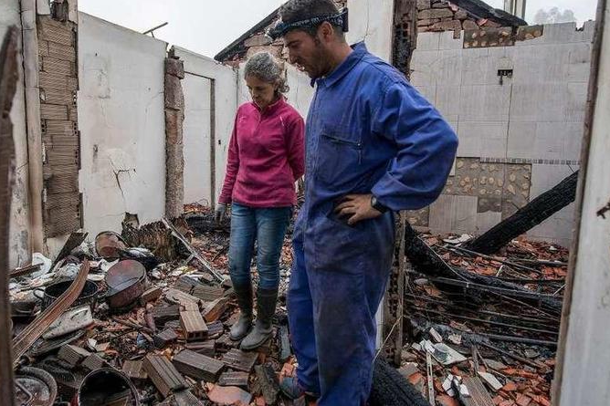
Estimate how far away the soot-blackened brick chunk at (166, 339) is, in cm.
320.5
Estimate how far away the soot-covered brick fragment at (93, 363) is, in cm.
280.1
